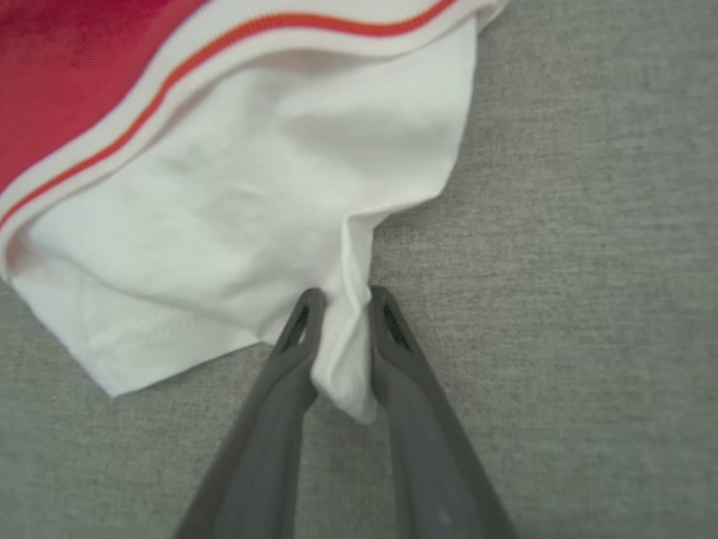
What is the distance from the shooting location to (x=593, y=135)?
3.95 inches

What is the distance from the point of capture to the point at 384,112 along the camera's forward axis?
0.272ft

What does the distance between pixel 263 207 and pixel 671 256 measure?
9.9 cm

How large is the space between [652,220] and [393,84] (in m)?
0.072

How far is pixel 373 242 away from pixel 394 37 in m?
0.049

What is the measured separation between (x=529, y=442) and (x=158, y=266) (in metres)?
0.098

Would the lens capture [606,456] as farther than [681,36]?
No

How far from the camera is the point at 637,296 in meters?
0.091

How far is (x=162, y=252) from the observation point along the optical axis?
8.8 centimetres

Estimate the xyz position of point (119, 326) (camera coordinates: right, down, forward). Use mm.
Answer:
(-65, 15, 95)

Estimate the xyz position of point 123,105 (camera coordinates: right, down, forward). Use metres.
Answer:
(-0.060, -0.042, 0.088)

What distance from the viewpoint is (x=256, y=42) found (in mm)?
80

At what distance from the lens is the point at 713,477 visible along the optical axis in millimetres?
82

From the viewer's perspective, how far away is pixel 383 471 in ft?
0.291

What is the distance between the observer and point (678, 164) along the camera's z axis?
96mm

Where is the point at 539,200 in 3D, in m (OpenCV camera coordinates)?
(0.046, -0.018, 0.098)

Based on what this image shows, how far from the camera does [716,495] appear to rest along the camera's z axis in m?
0.081

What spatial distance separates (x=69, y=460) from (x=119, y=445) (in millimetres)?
18

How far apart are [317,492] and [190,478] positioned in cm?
3.4
